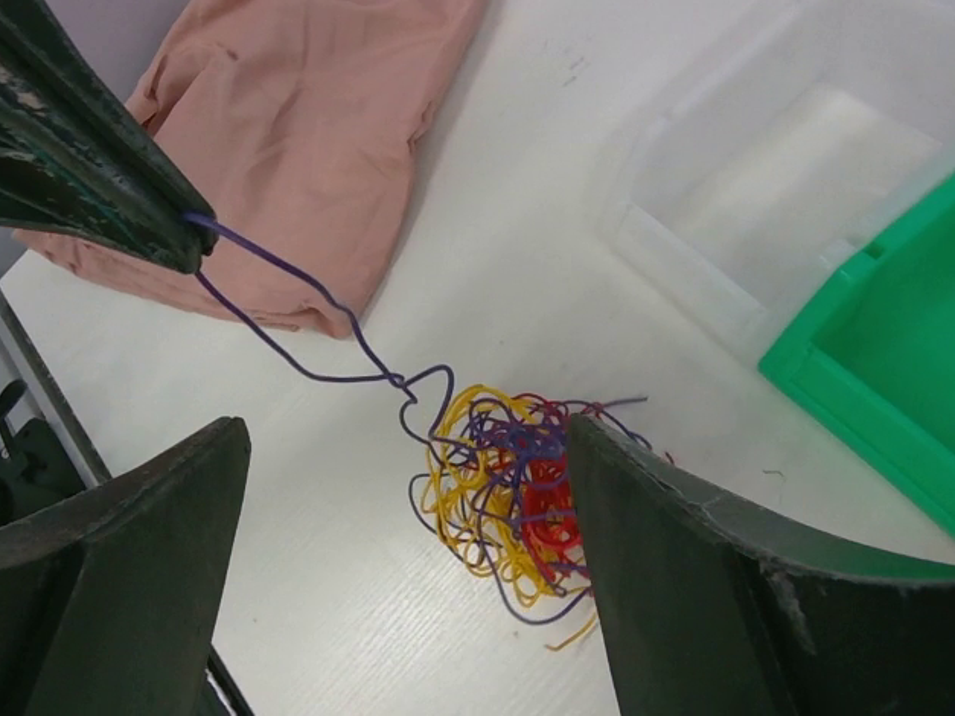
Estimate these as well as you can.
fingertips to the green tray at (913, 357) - 31.4 centimeters
